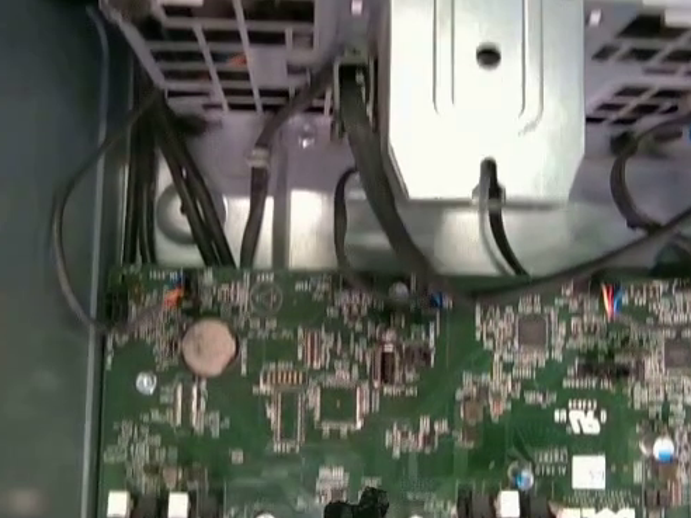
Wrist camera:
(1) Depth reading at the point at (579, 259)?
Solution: 23.5 cm.
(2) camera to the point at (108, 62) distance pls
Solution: 20.9 cm.
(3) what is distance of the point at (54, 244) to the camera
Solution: 16.6 cm.
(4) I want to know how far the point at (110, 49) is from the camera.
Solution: 21.0 cm.
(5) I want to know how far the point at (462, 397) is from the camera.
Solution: 21.2 cm.
